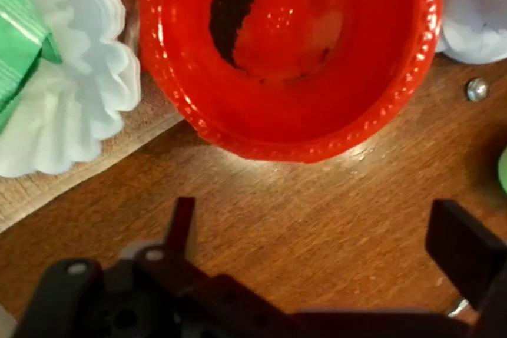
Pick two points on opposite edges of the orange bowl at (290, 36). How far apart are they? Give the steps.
Physical size ≈ 14.7 cm
Edges: (142, 57), (432, 57)
Size in pixels = 432 − 142 = 290 px
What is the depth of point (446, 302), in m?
0.369
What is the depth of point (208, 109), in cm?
23.7
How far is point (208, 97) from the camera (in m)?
0.242
